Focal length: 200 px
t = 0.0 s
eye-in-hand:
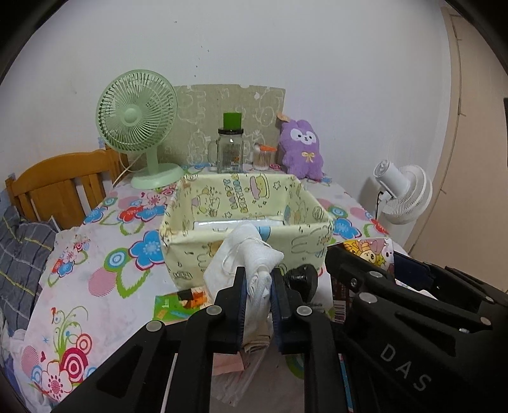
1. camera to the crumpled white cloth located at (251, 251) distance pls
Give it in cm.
12.0
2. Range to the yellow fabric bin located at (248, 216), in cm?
35.2
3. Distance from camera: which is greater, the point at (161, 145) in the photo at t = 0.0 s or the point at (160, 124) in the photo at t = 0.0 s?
point at (161, 145) in the photo at t = 0.0 s
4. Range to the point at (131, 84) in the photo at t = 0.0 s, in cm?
28.3
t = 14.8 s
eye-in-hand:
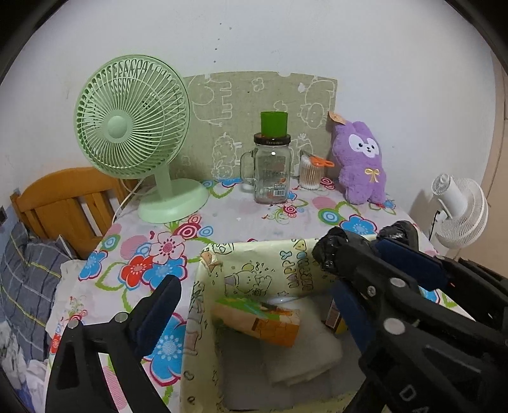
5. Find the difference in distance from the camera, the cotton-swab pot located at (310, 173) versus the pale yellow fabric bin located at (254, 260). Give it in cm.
25.8
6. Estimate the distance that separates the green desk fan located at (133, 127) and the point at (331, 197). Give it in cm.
41.6
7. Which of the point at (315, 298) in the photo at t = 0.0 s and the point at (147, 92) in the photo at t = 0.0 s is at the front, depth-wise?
point at (315, 298) in the photo at t = 0.0 s
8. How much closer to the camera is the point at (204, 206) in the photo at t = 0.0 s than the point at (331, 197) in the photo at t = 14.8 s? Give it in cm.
9.9
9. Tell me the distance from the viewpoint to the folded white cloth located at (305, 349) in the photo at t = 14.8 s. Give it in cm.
14.7
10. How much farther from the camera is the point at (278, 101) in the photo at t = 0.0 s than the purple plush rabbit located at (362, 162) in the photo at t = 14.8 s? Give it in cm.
18.6
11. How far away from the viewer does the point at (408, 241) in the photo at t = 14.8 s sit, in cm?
11.2
